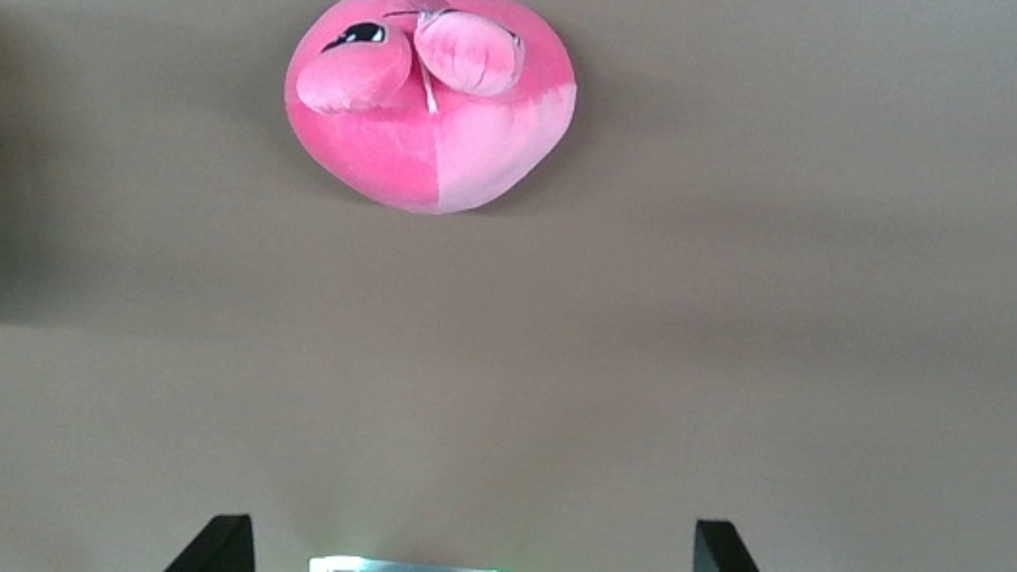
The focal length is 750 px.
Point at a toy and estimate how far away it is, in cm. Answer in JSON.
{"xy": [432, 87], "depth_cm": 40.6}
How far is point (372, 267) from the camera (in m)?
0.61
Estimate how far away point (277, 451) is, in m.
0.67
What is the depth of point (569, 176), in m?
0.58
